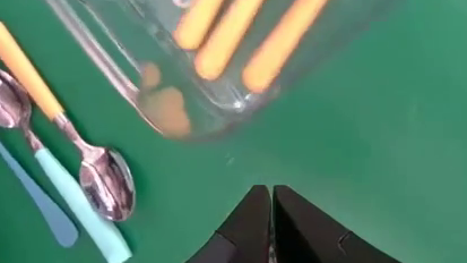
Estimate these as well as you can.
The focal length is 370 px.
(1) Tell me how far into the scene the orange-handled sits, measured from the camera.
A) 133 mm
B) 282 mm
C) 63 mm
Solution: B
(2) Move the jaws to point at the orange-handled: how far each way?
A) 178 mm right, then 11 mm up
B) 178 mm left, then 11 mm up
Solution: B
